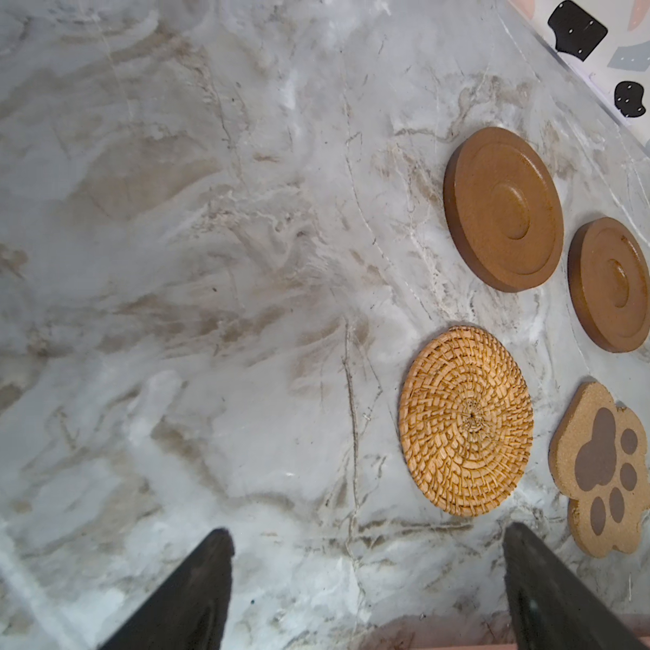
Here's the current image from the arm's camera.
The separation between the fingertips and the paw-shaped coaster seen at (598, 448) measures 26 centimeters.
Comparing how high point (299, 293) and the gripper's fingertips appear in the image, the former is higher.
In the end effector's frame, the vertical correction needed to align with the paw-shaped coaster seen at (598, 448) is 11 centimeters down.
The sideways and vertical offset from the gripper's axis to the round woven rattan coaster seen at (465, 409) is 6 centimeters right and 5 centimeters down.
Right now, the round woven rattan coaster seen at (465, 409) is 14 centimeters from the gripper tips.
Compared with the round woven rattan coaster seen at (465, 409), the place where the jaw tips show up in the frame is lower.
